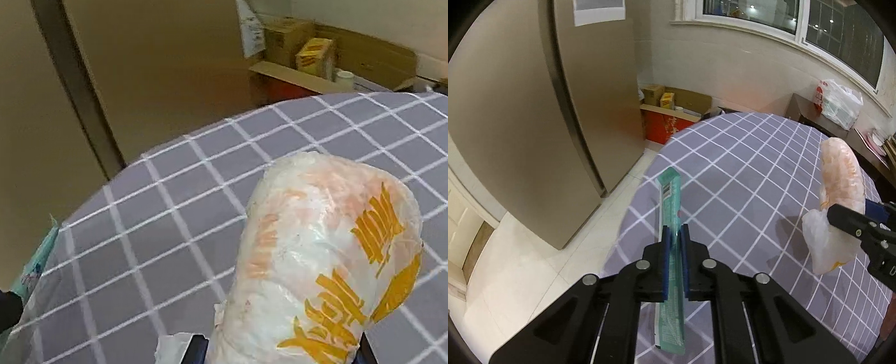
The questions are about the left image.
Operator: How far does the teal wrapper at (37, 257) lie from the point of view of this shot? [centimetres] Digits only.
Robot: 21.5
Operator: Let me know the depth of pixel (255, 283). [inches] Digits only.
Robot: 3.9
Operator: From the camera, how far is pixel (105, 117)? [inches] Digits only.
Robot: 33.8
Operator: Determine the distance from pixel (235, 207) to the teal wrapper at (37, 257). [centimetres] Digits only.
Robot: 13.0
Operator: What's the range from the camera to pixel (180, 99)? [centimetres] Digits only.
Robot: 98.8
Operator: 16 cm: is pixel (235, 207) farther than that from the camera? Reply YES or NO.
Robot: YES
